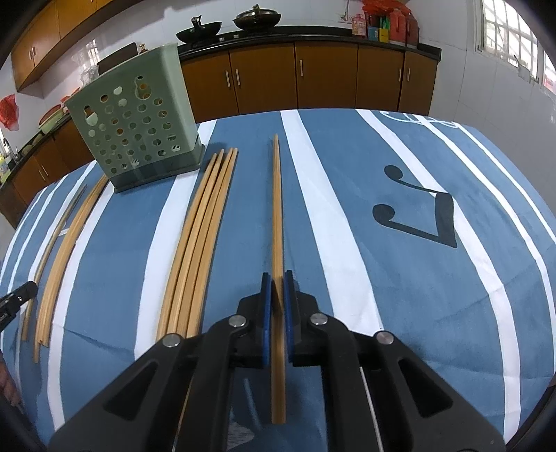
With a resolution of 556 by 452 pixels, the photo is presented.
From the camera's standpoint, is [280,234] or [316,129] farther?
[316,129]

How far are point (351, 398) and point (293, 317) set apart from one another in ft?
0.134

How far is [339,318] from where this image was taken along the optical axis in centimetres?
11.3

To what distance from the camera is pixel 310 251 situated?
14.4 cm

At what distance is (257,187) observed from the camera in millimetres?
191

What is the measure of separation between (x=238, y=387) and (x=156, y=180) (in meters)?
0.226

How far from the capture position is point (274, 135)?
0.839ft

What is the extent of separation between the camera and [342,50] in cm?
92.3

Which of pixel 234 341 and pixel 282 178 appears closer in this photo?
pixel 234 341

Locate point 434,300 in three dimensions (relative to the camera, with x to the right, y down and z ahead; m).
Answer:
(0.106, 0.049, 0.109)

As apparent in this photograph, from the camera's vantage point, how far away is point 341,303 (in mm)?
118

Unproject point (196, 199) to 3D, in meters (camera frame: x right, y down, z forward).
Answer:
(-0.071, -0.025, 0.179)

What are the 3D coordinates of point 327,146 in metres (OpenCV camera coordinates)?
(0.059, -0.093, 0.231)

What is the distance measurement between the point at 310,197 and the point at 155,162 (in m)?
0.172

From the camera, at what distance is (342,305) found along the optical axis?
117 millimetres

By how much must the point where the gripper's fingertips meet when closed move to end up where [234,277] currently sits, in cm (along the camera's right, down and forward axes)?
(-2.9, -0.3, 0.6)

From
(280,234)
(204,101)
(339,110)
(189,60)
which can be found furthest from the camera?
(204,101)

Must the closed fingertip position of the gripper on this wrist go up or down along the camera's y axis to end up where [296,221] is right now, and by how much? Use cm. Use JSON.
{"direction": "up", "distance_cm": 4.1}

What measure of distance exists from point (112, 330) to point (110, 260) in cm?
6.8

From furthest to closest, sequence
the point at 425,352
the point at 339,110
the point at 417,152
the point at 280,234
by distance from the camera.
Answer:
the point at 339,110 > the point at 417,152 > the point at 280,234 > the point at 425,352

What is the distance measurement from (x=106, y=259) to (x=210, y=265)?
0.113 metres

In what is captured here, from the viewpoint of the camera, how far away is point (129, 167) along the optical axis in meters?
0.197

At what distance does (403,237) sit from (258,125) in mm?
239

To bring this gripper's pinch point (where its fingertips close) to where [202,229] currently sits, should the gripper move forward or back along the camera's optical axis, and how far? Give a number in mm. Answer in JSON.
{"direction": "forward", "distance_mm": 28}

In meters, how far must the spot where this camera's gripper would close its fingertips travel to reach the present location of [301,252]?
0.028

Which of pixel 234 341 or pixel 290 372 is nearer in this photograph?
pixel 234 341

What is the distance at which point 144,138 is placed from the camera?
0.582 feet
